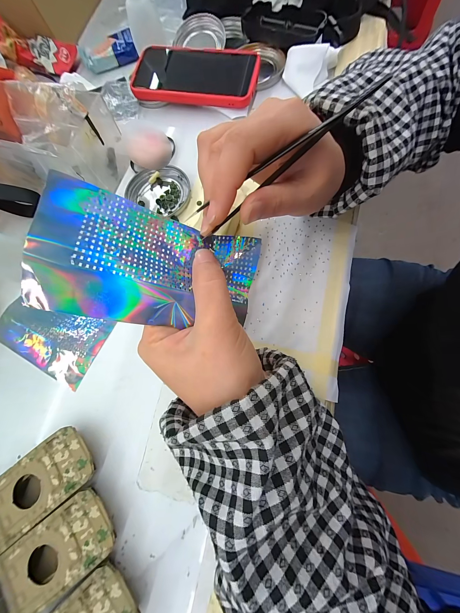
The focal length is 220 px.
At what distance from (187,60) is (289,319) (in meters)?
0.422

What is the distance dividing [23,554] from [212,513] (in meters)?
0.187

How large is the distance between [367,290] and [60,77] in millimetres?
604

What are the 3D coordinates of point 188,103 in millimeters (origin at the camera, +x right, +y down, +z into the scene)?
(-55, -272, 297)

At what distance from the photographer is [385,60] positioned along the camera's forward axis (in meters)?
0.216

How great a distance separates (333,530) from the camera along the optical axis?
0.120 meters

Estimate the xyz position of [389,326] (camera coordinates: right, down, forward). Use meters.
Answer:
(0.285, 0.036, 0.395)

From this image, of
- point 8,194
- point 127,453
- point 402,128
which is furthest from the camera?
point 8,194

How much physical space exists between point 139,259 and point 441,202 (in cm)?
130.3

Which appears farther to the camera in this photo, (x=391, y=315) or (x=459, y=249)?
(x=459, y=249)

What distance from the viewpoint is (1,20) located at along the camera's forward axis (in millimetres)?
326

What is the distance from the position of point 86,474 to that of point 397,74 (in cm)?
43.7

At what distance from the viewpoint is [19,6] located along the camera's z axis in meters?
0.314

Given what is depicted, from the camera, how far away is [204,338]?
11.8 centimetres

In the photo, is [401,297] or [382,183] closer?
[382,183]

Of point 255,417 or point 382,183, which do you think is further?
point 382,183

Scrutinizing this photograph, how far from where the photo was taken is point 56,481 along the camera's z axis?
0.181 metres

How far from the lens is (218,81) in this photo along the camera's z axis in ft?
1.223

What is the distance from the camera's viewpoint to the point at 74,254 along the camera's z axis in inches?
4.25

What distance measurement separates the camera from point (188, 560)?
17.8 cm

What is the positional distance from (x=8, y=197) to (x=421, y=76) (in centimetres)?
43.7

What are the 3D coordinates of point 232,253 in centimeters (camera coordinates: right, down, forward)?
(0.2, -3.7, 15.3)

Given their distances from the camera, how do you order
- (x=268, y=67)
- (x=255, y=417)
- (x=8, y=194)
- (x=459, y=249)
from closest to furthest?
(x=255, y=417) → (x=8, y=194) → (x=268, y=67) → (x=459, y=249)
